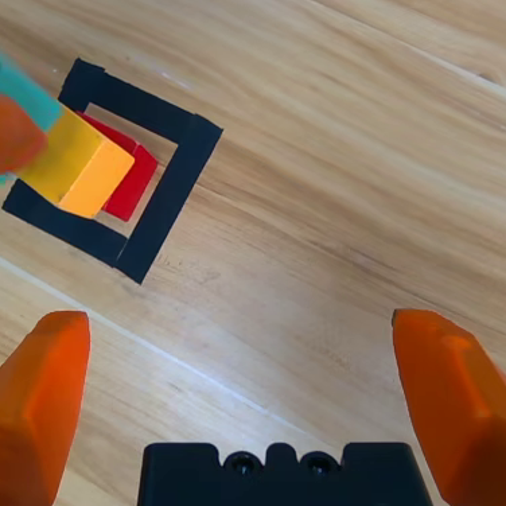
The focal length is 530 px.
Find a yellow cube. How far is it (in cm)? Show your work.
Position in the image: (81, 167)
Opposite edges: (51, 201), (100, 133)
Size in the image = sqrt((100 - 51)**2 + (201 - 133)**2) = 84 px
Real size ~ 3.7 cm
Depth = focal length * real size / size in the image = 530 * 3.7 / 84 = 23.3 cm
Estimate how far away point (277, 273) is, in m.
0.300
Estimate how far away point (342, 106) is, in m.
0.295
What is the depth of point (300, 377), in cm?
29.8
